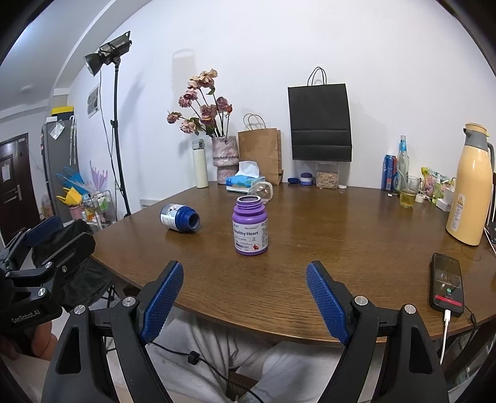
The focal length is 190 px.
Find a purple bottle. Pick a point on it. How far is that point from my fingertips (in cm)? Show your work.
Where the fingertips would meet: pixel (245, 263), depth ≈ 12.9 cm
Purple bottle: pixel (248, 216), depth ≈ 31.5 cm
Forward = object depth - fingertip depth = 31.5 - 12.9 = 18.6 cm
Right of the fingertips ≈ 0.6 cm
Down from the fingertips ≈ -2.8 cm
Distance = sqrt(forward^2 + right^2 + down^2) = sqrt(18.6^2 + 0.6^2 + (-2.8)^2) = 18.8 cm
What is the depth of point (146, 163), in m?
1.278
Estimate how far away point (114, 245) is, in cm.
38.5
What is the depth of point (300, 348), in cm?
28.2
